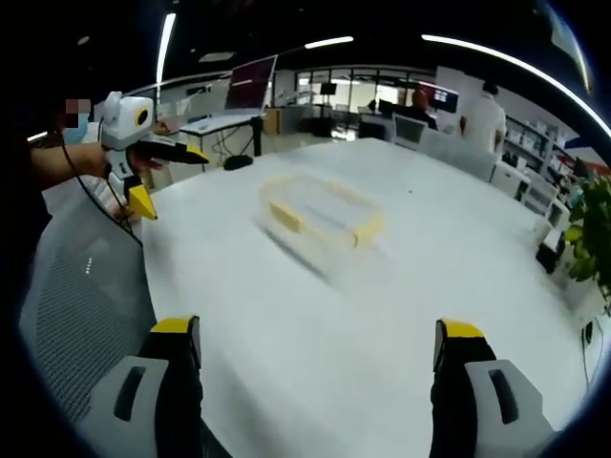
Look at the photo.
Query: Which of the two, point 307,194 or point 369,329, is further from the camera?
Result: Point 307,194, I'd say.
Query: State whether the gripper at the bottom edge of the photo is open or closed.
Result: Open.
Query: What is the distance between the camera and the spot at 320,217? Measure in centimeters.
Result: It's roughly 36.9 cm from the lens.
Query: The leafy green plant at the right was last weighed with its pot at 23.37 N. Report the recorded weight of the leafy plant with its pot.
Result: The plant with its pot was recorded at 23.37 N.
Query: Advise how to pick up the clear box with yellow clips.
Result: Grip it gently by opposite sides and keep it level, without squeezing hard enough to crack the plastic or pop the clips.
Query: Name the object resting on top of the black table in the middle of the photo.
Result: The table is white, not black; a clear plastic box is there.
